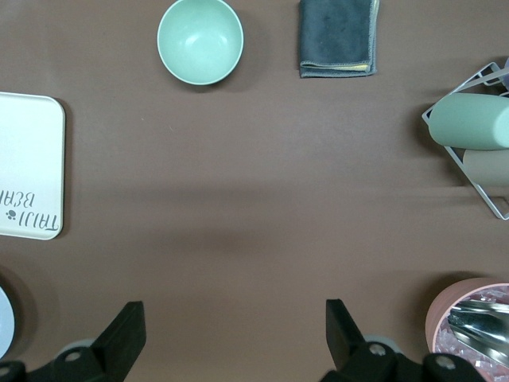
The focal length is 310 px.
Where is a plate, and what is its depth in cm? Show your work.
Pixel: (33, 119)
Opposite edges: (32, 95), (32, 238)
Size in pixels = 238 - 95 = 143 px
True size ≈ 26.7 cm
Depth = focal length × true size / size in pixels = 310 × 26.7 / 143 = 57.9 cm
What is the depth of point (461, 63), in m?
0.496
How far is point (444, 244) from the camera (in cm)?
53.1
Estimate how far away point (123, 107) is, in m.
0.548
